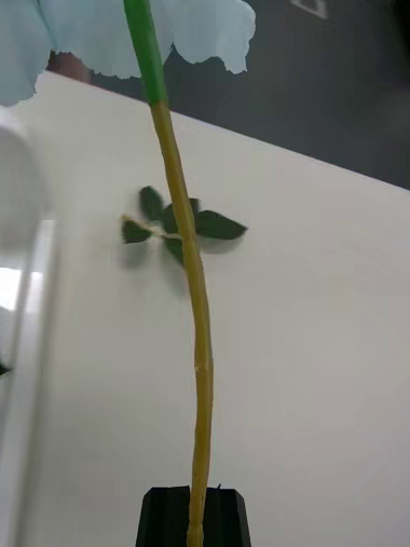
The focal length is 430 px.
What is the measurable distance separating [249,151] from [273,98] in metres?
1.453

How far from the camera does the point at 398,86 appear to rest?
7.609 feet

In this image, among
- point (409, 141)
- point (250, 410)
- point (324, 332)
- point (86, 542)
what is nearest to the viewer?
point (86, 542)

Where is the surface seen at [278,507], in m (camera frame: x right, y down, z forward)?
(0.066, 0.211, 0.371)

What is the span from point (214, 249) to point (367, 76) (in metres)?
2.195

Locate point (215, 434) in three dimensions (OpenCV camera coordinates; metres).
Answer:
(0.009, 0.145, 0.374)

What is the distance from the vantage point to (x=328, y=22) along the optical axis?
226.9cm

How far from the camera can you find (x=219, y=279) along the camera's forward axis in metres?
0.442

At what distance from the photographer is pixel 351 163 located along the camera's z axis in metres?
1.895

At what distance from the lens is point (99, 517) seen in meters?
0.312

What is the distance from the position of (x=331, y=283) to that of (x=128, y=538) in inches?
13.48

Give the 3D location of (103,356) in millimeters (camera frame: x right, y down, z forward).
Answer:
(-88, 72, 361)

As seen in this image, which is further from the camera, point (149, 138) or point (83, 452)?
point (149, 138)

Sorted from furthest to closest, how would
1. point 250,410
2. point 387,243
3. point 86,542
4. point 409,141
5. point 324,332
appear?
point 409,141 > point 387,243 > point 324,332 > point 250,410 > point 86,542

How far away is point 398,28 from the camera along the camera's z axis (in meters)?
2.567

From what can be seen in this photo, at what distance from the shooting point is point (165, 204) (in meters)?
0.447

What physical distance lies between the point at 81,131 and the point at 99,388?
26.7 centimetres

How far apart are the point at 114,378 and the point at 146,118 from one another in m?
0.297

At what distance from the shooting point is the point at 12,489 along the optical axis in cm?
26.4

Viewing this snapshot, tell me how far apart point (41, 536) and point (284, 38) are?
2245mm

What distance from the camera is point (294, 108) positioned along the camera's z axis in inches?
73.75

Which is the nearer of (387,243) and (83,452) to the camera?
(83,452)

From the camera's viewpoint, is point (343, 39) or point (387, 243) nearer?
point (387, 243)
